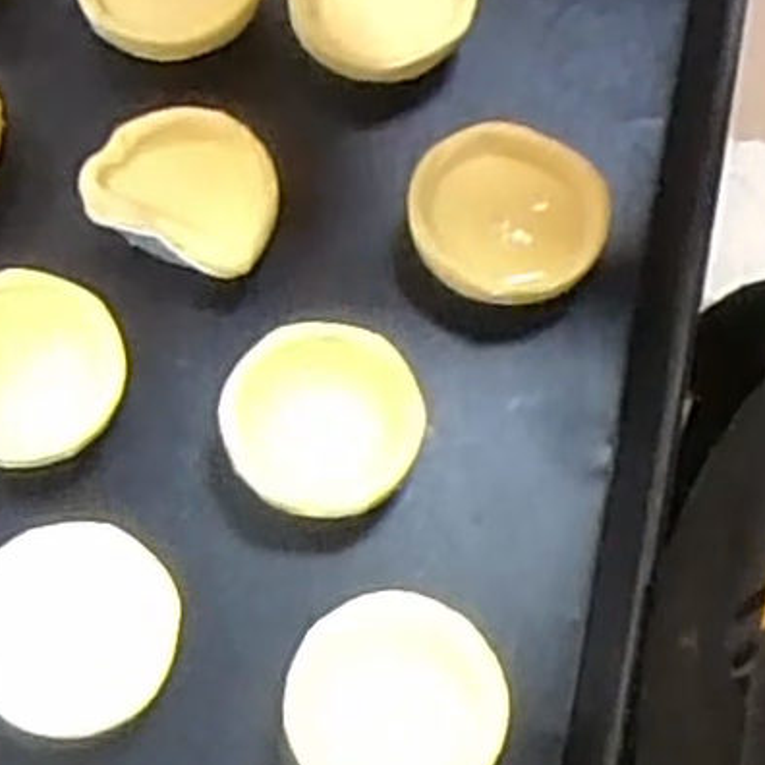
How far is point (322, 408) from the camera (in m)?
0.476
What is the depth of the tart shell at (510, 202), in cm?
51.0
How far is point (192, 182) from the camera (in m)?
0.496
